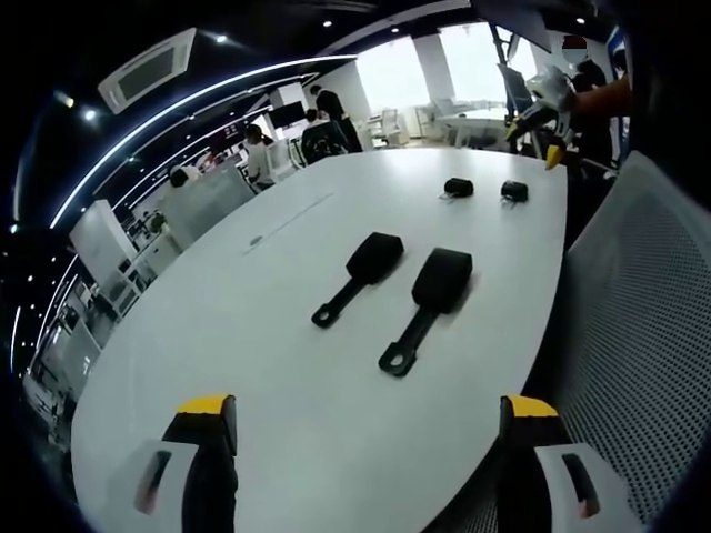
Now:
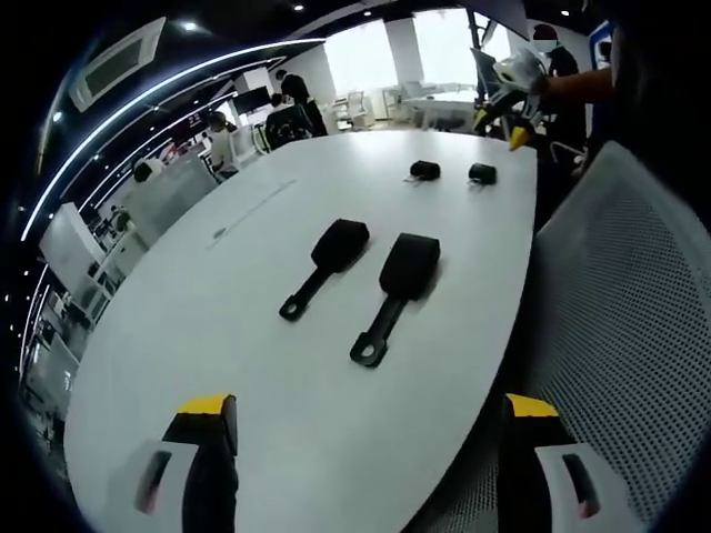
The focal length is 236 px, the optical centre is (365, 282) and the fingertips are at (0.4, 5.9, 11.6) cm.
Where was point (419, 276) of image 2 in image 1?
[451, 289]
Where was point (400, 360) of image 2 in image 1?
[429, 370]
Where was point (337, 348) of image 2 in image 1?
[366, 356]
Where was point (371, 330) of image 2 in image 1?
[401, 340]
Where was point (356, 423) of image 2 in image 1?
[378, 430]
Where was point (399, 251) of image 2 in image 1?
[432, 265]
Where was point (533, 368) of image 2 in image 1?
[559, 382]
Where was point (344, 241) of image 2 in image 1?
[379, 254]
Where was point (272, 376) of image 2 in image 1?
[298, 380]
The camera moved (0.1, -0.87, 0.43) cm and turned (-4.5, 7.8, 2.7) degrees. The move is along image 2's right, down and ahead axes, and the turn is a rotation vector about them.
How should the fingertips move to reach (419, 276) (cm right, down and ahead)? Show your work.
Same point in image 1: (451, 289)
Lens distortion: small
With the camera's turn undone = (451, 289) rotated by (4.5, -7.8, -2.7) degrees = (416, 267)
Disparity in y = 267 - 276 = -9 px, too small to triangulate
Estimated depth ≈ 23.6 cm
Right of the camera = (x - centre x) · depth / focal length = (419 - 365) · 23.6 / 236 = 5.4 cm
Down from the camera = (y - centre y) · depth / focal length = (276 - 282) · 23.6 / 236 = -0.6 cm
Offset = (right, down, depth) - fingertips = (5.4, -0.6, 23.6) - (0.4, 5.9, 11.6) = (5.0, -6.5, 12.0) cm
Between the fingers? no
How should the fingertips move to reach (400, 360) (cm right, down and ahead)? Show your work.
Same point in image 1: (429, 370)
Lens distortion: too large to triangulate
Estimated depth ≈ 20.8 cm
Right of the camera ≈ 3.2 cm
Down from the camera ≈ 7.2 cm
Offset = (right, down, depth) - fingertips = (3.2, 7.2, 20.8) - (0.4, 5.9, 11.6) = (2.8, 1.3, 9.2) cm
Between the fingers? no
